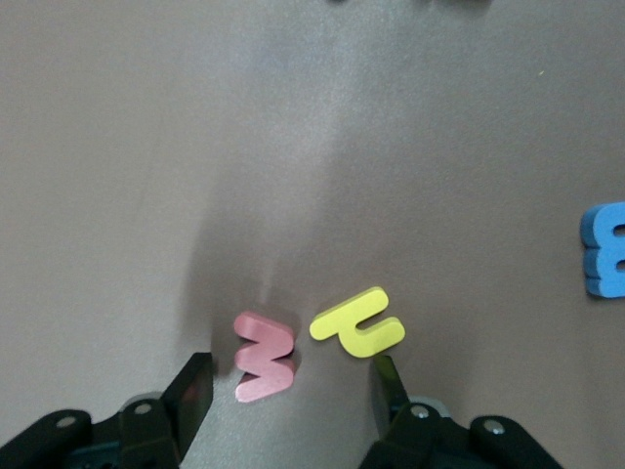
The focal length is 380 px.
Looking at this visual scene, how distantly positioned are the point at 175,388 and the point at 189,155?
3.54 inches

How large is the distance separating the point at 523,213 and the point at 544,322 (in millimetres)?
46

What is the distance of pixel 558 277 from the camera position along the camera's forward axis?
15.3 cm

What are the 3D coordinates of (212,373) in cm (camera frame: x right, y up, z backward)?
(-4.3, -5.7, -15.8)

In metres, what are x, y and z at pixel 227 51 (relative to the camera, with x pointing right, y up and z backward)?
(-0.036, 0.077, -0.154)

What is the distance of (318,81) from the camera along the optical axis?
153 mm

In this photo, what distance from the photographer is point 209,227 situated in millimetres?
158

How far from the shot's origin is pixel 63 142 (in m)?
0.16

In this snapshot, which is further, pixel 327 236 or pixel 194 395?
pixel 327 236

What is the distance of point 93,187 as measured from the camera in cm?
15.9

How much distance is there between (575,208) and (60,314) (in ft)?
0.72

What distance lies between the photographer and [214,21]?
153 mm

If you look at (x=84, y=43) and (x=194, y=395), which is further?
(x=84, y=43)

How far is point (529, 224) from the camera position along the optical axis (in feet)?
0.50

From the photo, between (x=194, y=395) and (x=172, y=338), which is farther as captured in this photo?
(x=172, y=338)

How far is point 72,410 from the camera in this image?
0.11 m

